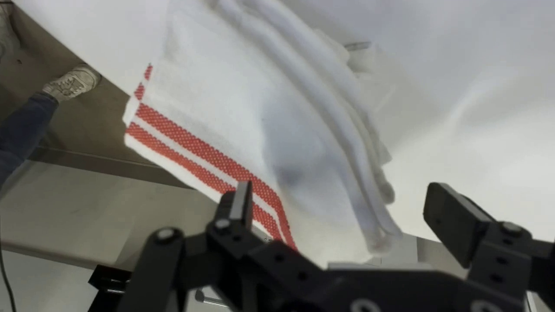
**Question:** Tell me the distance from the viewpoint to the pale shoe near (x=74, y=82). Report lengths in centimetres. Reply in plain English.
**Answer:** The estimated depth of the pale shoe near (x=74, y=82) from the camera is 120.1 centimetres.

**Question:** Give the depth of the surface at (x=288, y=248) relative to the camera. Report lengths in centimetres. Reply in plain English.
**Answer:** The surface at (x=288, y=248) lies at roughly 9.6 centimetres from the camera.

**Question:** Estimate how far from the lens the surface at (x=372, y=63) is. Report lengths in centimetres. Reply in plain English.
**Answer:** From the viewpoint of this photo, the surface at (x=372, y=63) is 17.6 centimetres away.

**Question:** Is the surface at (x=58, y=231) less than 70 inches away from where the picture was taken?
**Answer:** yes

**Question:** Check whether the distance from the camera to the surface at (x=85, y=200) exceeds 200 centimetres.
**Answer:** no

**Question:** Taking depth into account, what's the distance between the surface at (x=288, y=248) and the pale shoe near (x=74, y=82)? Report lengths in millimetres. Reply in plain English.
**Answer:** distance from the surface at (x=288, y=248) to the pale shoe near (x=74, y=82) is roughly 1381 millimetres

